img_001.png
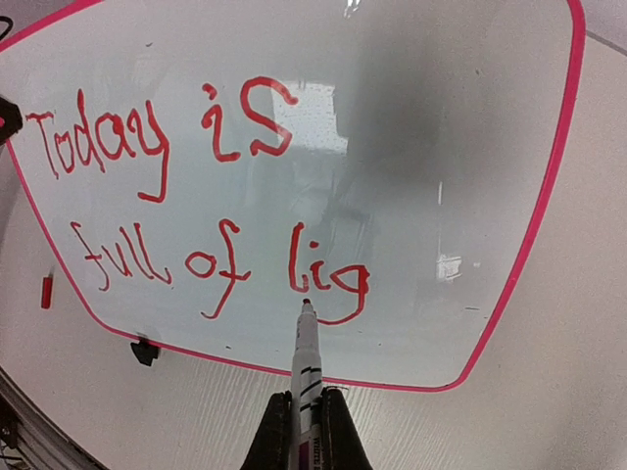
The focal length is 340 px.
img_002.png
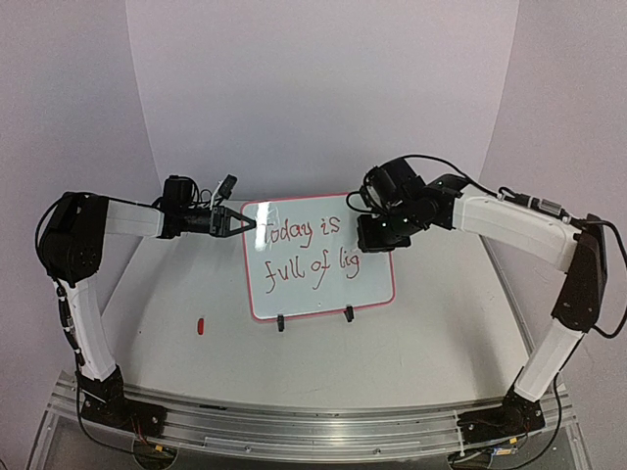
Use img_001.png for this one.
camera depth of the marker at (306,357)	4.2 inches.
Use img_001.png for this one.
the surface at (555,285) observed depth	9.8 inches.
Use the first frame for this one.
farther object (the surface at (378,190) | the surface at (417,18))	The surface at (378,190).
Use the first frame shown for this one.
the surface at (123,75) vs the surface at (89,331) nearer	The surface at (123,75).
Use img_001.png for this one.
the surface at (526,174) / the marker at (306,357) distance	4.9 inches.
